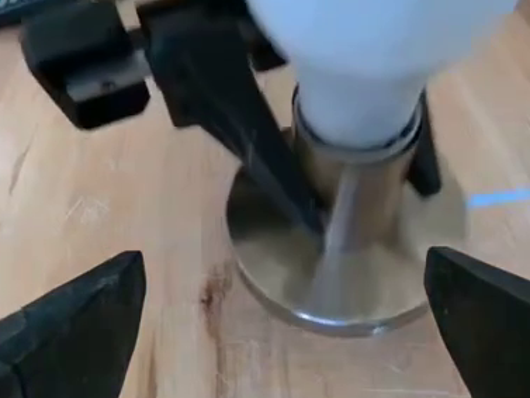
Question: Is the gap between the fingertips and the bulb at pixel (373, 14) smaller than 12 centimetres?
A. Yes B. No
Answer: A

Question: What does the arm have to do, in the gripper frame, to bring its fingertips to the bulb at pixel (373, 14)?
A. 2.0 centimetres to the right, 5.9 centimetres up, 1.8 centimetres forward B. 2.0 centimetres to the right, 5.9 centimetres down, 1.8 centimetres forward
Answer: A

